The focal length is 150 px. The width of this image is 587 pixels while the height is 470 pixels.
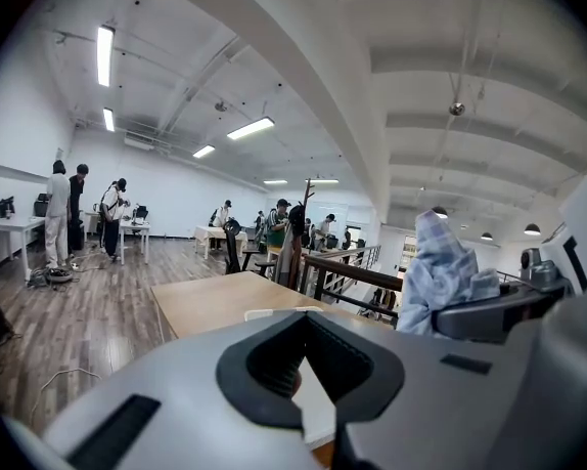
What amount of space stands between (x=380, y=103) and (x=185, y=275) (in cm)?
478.8

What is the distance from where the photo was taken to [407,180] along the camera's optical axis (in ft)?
14.446

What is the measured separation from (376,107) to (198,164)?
5395 mm

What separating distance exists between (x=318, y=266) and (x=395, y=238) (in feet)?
20.357

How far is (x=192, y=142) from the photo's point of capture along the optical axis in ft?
13.996

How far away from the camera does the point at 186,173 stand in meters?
4.811

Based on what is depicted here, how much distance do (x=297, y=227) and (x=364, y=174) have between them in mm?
1420

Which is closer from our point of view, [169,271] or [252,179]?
[169,271]

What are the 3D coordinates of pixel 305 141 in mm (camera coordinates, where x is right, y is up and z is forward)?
(302, 2606, 3919)

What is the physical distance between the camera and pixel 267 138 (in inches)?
159.55

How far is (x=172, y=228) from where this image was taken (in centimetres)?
483.5

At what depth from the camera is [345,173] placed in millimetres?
5266

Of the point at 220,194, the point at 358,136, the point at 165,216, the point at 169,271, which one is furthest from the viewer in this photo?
the point at 220,194

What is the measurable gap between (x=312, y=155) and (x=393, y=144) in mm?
2437

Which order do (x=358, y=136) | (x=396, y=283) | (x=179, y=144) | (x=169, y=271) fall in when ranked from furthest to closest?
(x=179, y=144) → (x=169, y=271) → (x=358, y=136) → (x=396, y=283)

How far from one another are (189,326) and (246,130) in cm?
298.4

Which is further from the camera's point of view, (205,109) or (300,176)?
(300,176)

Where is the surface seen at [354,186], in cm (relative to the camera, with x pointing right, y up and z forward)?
(221.2, 177.9, 525.2)

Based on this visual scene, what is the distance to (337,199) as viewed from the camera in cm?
553.0

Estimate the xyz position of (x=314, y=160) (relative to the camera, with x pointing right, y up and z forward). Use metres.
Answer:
(0.700, 2.586, 4.979)

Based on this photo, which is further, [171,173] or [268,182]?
[268,182]

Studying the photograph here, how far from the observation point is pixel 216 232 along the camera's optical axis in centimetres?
368.7

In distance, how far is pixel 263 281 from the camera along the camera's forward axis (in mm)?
1192
